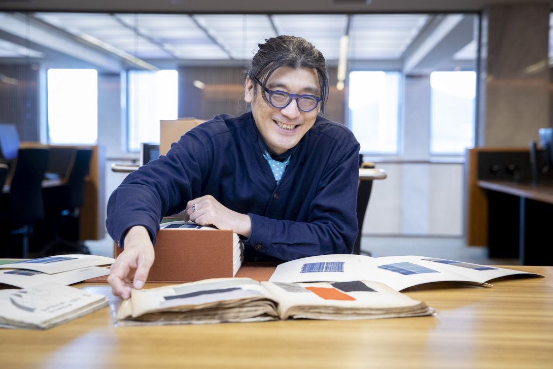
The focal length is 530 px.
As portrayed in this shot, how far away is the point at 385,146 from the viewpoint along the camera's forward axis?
6270 millimetres

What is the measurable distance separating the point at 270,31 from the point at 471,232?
3.30 m

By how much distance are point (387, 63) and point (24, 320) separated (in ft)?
19.6

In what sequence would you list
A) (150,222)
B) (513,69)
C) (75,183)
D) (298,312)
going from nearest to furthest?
(298,312) < (150,222) < (75,183) < (513,69)

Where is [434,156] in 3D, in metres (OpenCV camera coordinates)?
(1.87, -0.33, 6.21)

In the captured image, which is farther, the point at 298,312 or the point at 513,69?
the point at 513,69

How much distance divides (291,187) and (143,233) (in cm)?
56

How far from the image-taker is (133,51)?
636 centimetres

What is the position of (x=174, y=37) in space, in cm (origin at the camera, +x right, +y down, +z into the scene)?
(-123, -177, 632)

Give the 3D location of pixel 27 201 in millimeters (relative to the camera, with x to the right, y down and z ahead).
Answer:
(-1857, 125, 3912)

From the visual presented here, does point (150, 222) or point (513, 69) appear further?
point (513, 69)

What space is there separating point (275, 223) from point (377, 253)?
14.3 feet

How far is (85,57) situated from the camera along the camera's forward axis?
634cm

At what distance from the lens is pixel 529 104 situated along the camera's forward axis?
5.83m

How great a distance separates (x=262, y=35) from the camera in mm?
6414

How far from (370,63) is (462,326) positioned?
5.82m

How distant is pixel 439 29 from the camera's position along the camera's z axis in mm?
6168

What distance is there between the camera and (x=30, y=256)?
5.10 metres

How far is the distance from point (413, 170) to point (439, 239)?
88 cm

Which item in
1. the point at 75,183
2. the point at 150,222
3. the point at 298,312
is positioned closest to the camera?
the point at 298,312

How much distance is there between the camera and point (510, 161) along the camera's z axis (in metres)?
5.50

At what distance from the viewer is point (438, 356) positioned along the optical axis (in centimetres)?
63

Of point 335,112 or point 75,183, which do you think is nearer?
point 75,183
